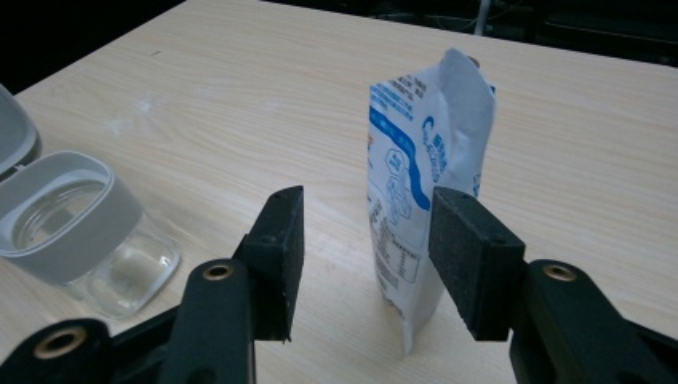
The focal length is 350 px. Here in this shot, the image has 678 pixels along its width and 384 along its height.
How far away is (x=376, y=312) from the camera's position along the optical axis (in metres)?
0.253

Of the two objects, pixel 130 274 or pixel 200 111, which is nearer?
pixel 130 274

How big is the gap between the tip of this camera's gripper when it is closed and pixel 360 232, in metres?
0.188

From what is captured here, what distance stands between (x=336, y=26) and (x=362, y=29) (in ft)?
0.143

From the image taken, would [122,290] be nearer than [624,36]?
Yes

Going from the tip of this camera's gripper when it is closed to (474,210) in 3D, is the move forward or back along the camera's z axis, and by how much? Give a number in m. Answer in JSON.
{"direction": "back", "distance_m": 0.025}

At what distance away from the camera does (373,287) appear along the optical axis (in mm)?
266

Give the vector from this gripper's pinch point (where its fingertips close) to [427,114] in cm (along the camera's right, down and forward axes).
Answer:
(2.3, -3.4, 1.0)

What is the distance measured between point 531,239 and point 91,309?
1.170 ft

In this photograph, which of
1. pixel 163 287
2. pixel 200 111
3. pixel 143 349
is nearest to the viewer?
pixel 143 349

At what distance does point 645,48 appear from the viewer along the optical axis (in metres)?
0.853

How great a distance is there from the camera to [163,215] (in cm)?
32.9

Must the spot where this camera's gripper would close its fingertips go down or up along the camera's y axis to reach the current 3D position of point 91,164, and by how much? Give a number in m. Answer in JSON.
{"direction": "up", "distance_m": 0.026}

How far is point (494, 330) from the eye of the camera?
77mm

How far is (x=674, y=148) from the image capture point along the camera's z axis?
330mm

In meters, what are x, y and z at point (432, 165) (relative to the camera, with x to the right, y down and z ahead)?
(0.033, -0.009, 0.121)

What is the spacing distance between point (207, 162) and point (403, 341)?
0.265m

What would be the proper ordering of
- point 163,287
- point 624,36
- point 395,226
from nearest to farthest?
point 395,226, point 163,287, point 624,36

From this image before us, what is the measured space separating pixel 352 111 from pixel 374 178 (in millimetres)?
248

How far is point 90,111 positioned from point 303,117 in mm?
289

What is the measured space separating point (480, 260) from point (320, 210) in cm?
24.8

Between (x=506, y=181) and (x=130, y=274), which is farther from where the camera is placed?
(x=506, y=181)

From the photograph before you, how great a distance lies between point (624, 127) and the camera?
0.352 meters

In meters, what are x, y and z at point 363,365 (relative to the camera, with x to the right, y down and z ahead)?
(0.017, 0.116, 0.232)

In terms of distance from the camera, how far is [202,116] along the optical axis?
1.394ft

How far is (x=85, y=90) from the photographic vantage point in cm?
48.7

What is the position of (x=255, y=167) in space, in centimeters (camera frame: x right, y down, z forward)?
(-8.6, -2.5, 36.0)
